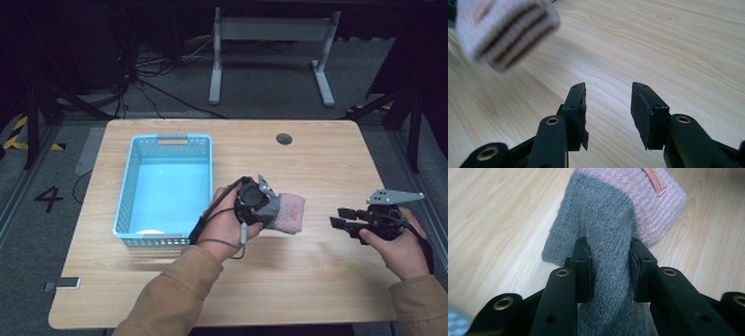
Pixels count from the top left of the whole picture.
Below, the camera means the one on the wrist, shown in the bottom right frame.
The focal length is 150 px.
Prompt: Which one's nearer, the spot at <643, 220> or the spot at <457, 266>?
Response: The spot at <643, 220>.

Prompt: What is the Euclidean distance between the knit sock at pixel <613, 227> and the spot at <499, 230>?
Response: Around 20.9 cm, point to point.

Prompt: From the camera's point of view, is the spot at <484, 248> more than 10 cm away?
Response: Yes

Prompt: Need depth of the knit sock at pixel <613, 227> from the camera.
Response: 8.5 cm.

